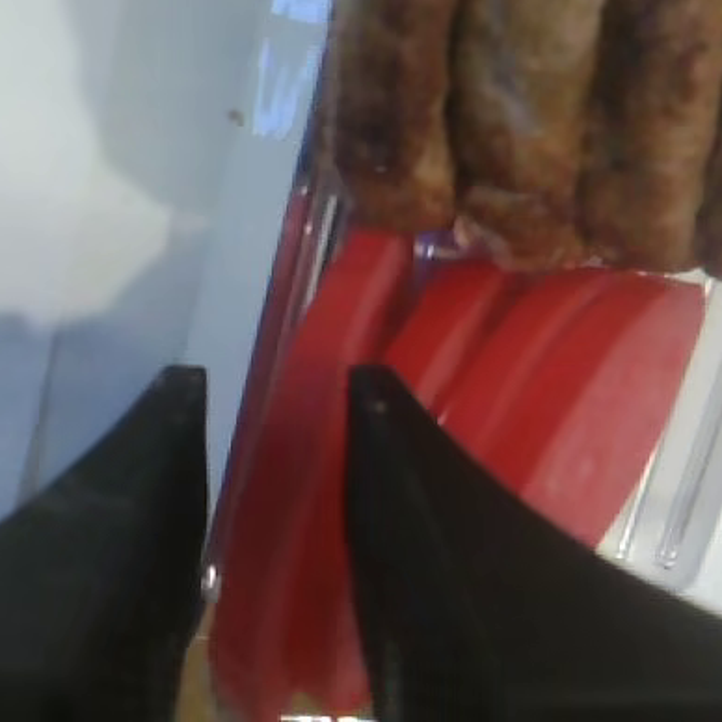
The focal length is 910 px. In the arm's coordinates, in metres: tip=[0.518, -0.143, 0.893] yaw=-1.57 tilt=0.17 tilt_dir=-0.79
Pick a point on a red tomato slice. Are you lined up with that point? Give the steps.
Red tomato slice: at (345, 330)
Going straight down, the gripper lands at: (277, 427)
Gap right in the image ≈ 0.010 m
Gap up in the image ≈ 0.011 m
Image right, in the arm's axes = (cos(yaw), sin(yaw)) = (cos(-1.57), sin(-1.57)) = (0.001, -1.000)
Image up, in the arm's axes = (-sin(yaw), cos(yaw)) = (1.000, 0.001)
Move = gap right · image right + gap up · image up = 0.010 · (0.001, -1.000) + 0.011 · (1.000, 0.001) = (0.011, -0.010) m
Goal = tip + move = (0.518, -0.143) + (0.011, -0.010) = (0.529, -0.153) m
Distance to move = √(0.011² + (-0.010)²) = 0.015 m
Lined up (within 0.02 m)? 0.015 < 0.02, so yes
